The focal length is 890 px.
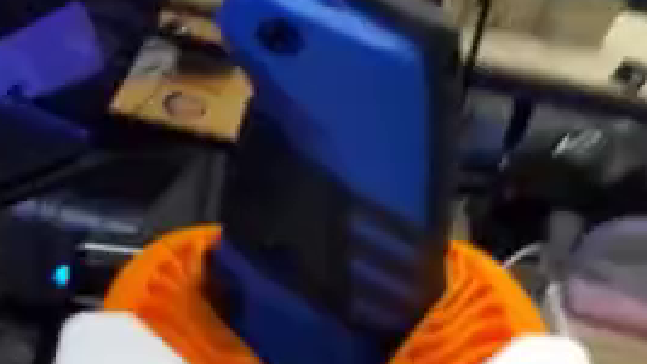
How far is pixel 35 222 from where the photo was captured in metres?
1.581

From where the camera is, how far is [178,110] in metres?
1.376

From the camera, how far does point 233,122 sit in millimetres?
1379

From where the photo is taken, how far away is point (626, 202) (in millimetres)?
2812

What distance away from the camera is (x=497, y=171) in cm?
280.5

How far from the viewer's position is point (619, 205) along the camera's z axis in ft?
9.237

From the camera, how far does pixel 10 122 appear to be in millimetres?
987

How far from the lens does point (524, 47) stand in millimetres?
2345
